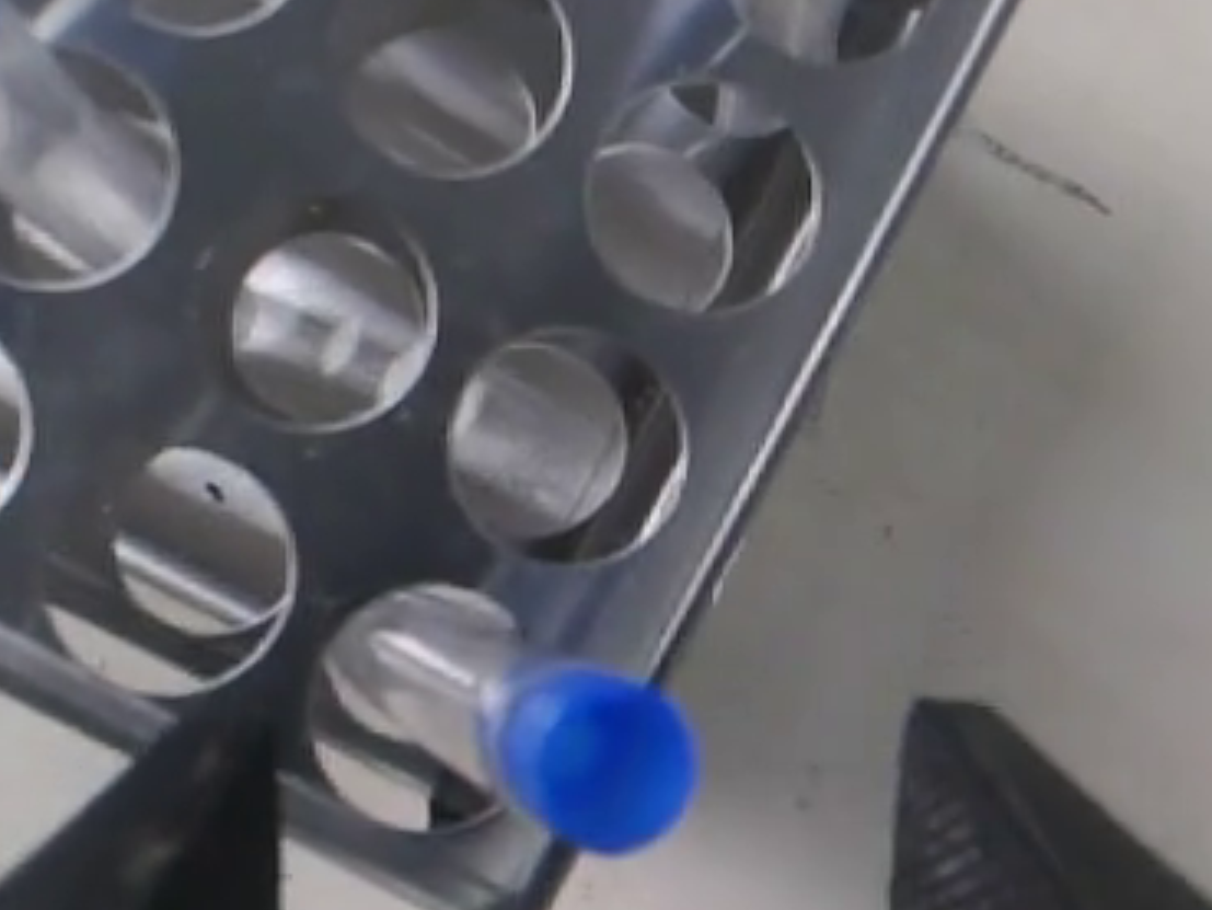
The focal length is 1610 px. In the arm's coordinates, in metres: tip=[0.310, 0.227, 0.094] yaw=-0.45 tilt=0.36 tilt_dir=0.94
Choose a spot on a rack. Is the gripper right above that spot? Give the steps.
Rack: at (796, 320)
Spot straight below the gripper: (596, 815)
Offset right in the image ≈ 0.019 m
Offset up in the image ≈ 0.038 m
Image right, in the arm's axes = (cos(yaw), sin(yaw)) = (cos(-0.45), sin(-0.45)) = (0.900, -0.435)
Image up, in the arm's axes = (-sin(yaw), cos(yaw)) = (0.435, 0.900)
Move = offset right * image right + offset up * image up = 0.019 * (0.900, -0.435) + 0.038 * (0.435, 0.900) = (0.034, 0.026) m
Target = tip + move = (0.310, 0.227) + (0.034, 0.026) = (0.344, 0.253) m
Distance to move = sqrt(0.034^2 + 0.026^2) = 0.043 m
Lined up (within 0.02 m)? 0.043 >= 0.02, so no
